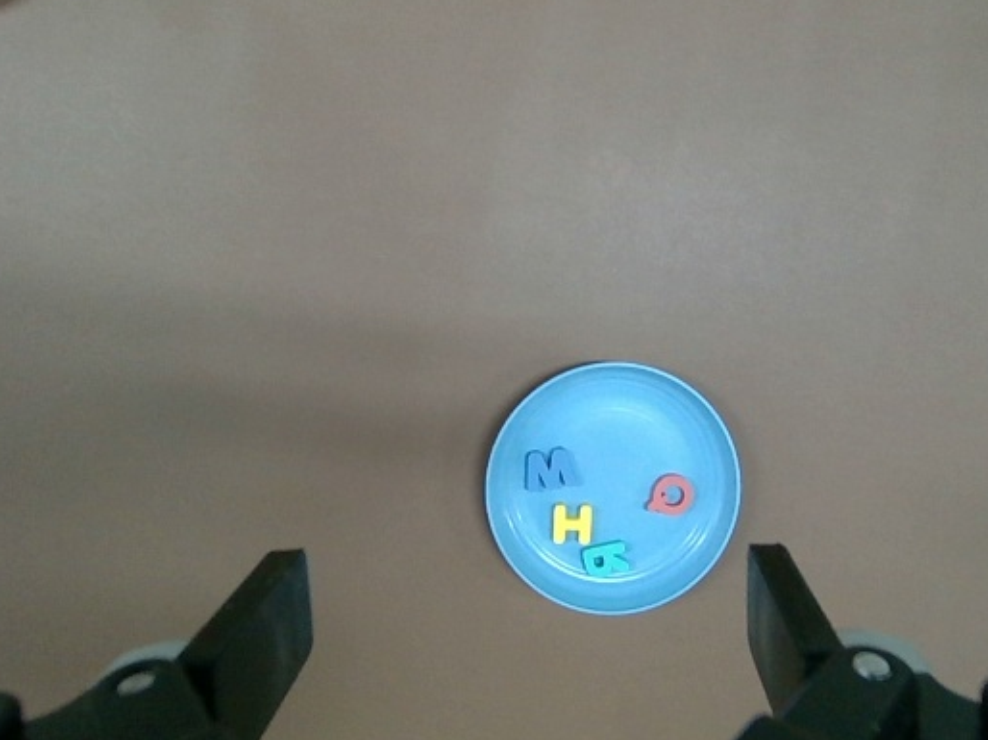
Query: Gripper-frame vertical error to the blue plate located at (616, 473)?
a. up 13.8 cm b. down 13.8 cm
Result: b
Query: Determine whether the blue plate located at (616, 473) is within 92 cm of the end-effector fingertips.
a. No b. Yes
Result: b
